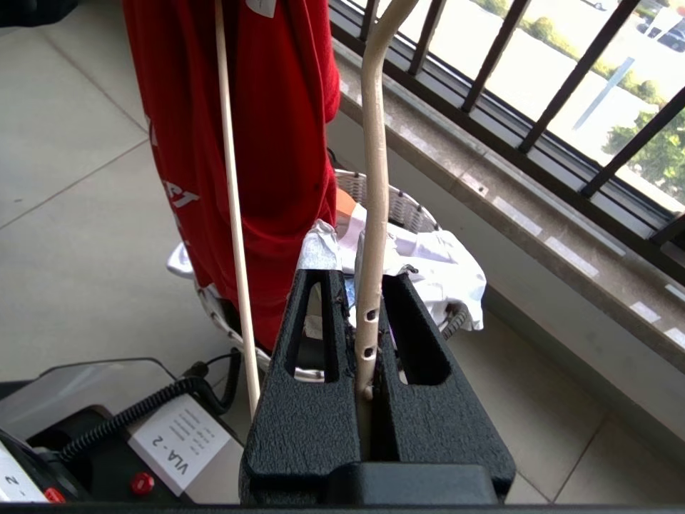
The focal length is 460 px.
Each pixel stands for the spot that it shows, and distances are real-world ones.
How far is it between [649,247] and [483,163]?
295 millimetres

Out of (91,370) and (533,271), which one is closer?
(91,370)

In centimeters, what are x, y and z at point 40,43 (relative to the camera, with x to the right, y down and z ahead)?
(-85.1, -60.3, 124.5)

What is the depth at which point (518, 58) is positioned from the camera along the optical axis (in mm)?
779

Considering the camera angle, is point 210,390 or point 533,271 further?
point 533,271

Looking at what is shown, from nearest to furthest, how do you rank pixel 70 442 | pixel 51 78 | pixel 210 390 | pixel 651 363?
pixel 70 442 < pixel 210 390 < pixel 651 363 < pixel 51 78

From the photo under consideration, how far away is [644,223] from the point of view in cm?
78.6

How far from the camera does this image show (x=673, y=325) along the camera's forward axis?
2.501ft

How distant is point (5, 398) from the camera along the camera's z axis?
0.607 meters

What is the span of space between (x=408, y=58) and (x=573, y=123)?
0.317 metres

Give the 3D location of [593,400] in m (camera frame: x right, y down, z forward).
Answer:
(0.501, 0.288, 0.965)

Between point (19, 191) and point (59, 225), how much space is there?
0.464 feet

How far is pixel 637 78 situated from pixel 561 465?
680 millimetres

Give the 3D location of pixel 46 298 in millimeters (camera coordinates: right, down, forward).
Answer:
(-609, 84, 912)

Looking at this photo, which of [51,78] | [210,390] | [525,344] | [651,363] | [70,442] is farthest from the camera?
[51,78]

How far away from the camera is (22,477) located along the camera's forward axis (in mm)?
356

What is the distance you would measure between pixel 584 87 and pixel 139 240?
890 mm

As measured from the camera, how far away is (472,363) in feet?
3.212

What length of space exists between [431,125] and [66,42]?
3.529 feet

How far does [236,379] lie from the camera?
856 millimetres

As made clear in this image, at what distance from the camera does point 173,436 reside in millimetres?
600

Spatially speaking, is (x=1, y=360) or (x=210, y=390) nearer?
(x=210, y=390)

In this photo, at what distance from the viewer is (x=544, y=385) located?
3.180 ft
